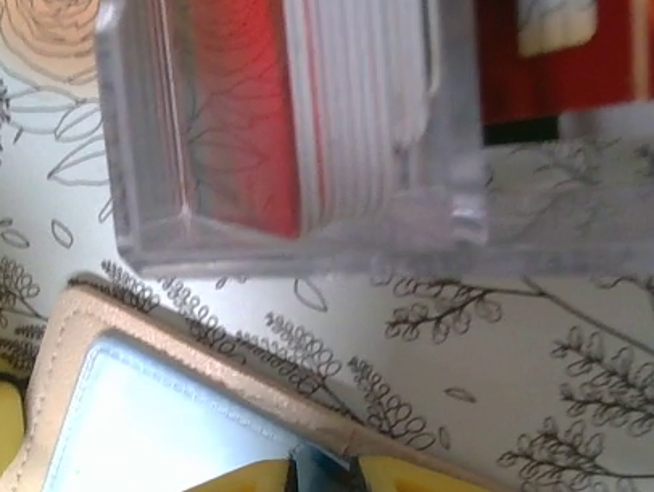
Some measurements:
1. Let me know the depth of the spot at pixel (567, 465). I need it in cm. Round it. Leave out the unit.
10
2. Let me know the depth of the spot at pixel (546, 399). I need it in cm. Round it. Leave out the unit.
10
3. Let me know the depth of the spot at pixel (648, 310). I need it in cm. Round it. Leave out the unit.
9
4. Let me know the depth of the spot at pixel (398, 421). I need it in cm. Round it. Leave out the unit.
11
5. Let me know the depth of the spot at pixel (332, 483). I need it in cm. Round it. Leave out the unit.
11
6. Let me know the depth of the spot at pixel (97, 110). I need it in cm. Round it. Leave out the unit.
11
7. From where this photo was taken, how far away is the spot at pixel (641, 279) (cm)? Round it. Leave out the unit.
9
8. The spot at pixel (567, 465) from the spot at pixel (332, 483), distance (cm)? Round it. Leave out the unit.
4
